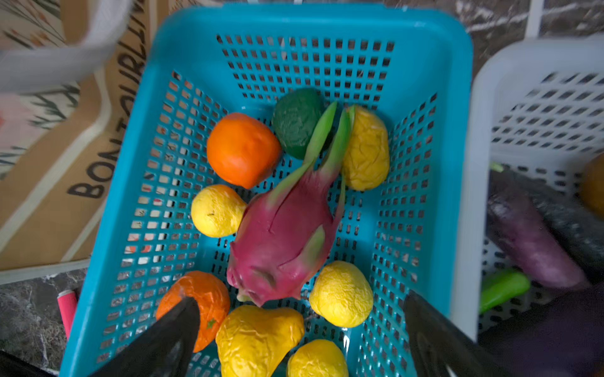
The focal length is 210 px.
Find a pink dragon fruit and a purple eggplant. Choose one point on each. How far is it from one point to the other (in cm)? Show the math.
Pink dragon fruit: at (284, 235), depth ≈ 16.4 cm
Purple eggplant: at (529, 241), depth ≈ 17.6 cm
Difference across the image ≈ 20.4 cm
Depth difference = 17.6 - 16.4 = 1.2 cm
Straight-line distance = √(difference across the image² + depth difference²) = √(20.4² + 1.2²) = 20.4 cm
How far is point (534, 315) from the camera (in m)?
0.17
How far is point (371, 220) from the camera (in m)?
0.23
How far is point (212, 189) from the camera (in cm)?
22.3
